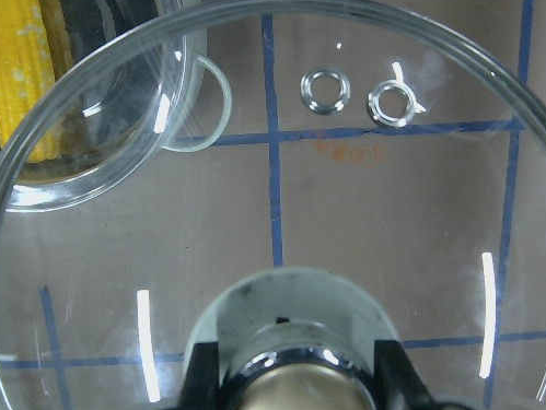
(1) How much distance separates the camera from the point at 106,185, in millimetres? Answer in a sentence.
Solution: The distance between the lens and the point at 106,185 is 360 millimetres.
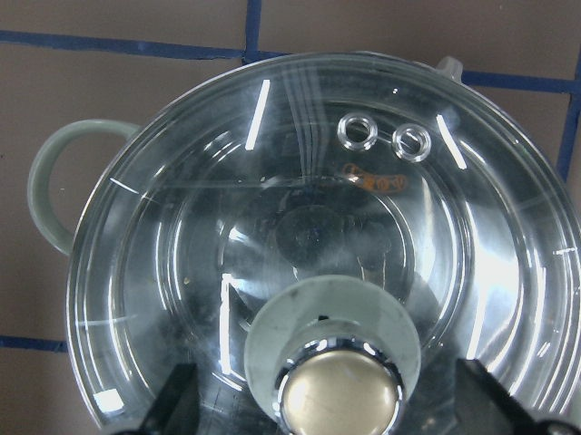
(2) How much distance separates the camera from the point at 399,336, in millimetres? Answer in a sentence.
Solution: The distance between the lens and the point at 399,336 is 159 millimetres.
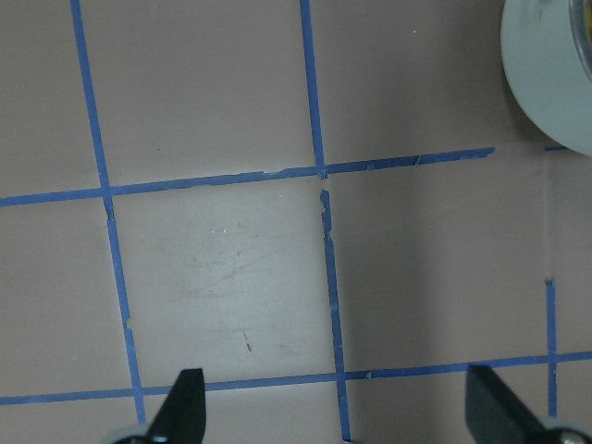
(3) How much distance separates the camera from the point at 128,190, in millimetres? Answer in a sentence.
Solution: The distance between the lens and the point at 128,190 is 478 millimetres.
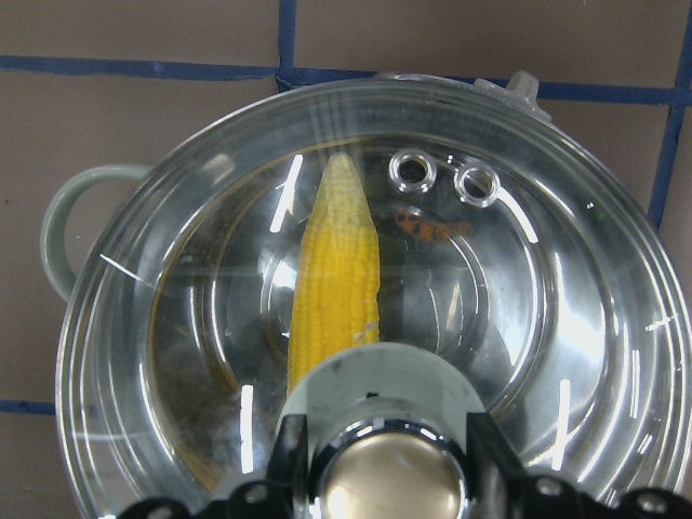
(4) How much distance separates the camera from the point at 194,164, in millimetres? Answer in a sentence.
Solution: The distance between the lens and the point at 194,164 is 191 millimetres.
